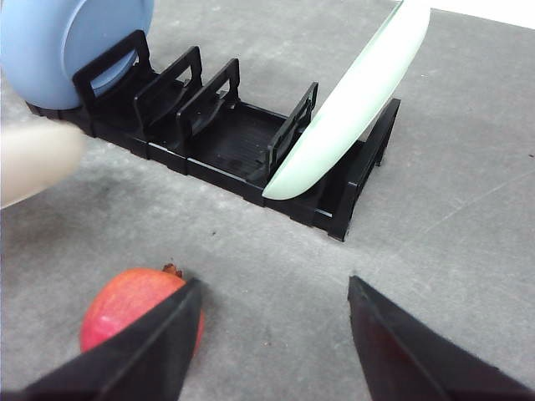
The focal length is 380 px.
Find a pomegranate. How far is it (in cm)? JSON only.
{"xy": [136, 290], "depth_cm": 24.1}
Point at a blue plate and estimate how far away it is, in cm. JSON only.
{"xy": [51, 38], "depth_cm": 31.4}
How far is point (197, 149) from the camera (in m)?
0.396
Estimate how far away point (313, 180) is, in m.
0.264
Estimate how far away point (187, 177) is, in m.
0.392
